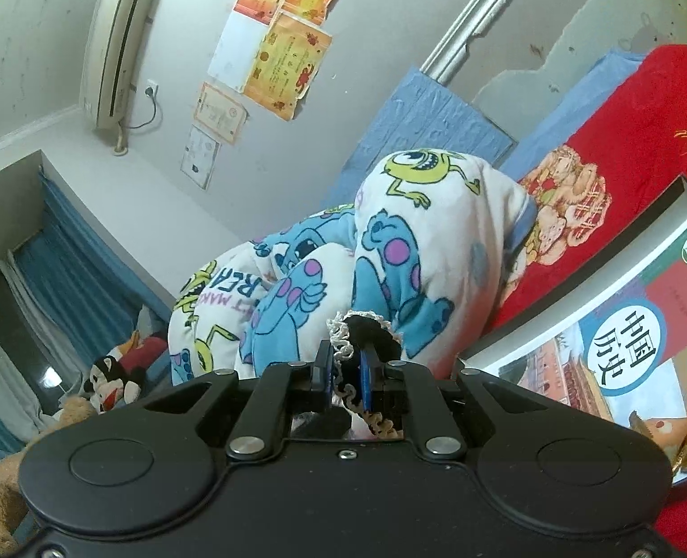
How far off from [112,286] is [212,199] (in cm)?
72.9

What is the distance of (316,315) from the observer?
0.509 meters

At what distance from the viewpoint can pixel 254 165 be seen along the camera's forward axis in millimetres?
1341

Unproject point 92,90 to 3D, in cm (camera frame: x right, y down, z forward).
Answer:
(-135.6, -99.7, 119.3)

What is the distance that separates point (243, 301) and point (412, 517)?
2.216ft

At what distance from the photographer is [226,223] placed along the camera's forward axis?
1.599 meters

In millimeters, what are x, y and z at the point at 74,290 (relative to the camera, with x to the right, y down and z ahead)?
(-1577, 86, 1491)

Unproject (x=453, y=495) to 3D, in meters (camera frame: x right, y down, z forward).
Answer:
(0.017, 0.035, 0.043)

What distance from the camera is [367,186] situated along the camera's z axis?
20.97 inches

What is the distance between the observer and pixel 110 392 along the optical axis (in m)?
0.871

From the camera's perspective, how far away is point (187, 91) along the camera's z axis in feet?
4.038

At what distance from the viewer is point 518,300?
1.295 feet

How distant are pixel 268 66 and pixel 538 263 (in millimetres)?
1158

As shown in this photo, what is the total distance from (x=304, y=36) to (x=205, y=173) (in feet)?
2.708

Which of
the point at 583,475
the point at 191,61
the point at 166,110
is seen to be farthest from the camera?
the point at 166,110

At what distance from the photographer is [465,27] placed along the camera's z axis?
743 mm

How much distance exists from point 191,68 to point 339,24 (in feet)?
2.381

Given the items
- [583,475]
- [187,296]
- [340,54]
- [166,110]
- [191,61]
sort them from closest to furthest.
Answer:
[583,475], [187,296], [340,54], [191,61], [166,110]

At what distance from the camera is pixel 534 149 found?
64.0cm

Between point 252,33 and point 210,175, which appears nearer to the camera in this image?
point 252,33

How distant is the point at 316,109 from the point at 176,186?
94.7cm

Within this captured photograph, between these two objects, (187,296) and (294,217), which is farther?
(294,217)

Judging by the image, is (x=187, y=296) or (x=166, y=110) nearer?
(x=187, y=296)
